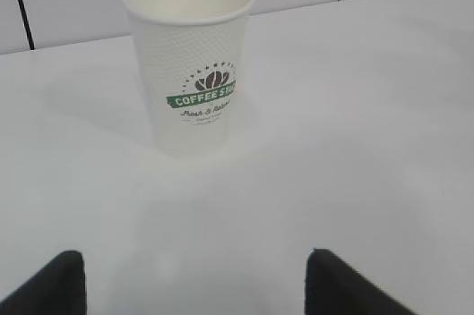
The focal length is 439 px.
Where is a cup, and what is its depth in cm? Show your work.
Location: (189, 62)
Edges: (140, 73), (241, 49)
Apparent span = √((241 − 140)² + (73 − 49)²) = 104 px
True span ≈ 7.1 cm
Depth = focal length × true span / apparent span = 439 × 7.1 / 104 = 30.0 cm
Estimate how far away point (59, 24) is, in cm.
48.7
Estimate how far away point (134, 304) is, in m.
0.25
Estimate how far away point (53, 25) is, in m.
0.48
